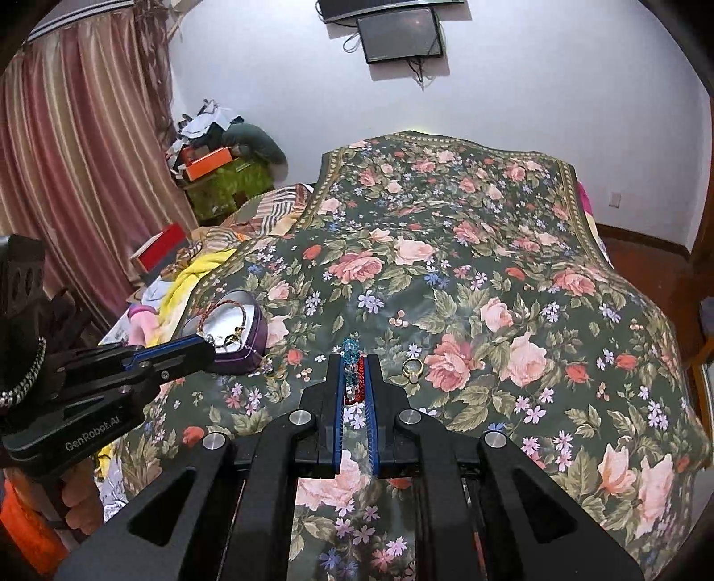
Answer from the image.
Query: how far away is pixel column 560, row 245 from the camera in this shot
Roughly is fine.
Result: 44 cm.
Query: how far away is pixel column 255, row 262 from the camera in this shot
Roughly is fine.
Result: 41 cm.
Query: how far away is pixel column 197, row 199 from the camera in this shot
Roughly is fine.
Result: 154 cm.
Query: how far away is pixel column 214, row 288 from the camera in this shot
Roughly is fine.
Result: 38 cm.
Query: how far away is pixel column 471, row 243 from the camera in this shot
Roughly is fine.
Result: 36 cm.
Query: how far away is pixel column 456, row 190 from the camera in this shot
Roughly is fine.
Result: 58 cm.
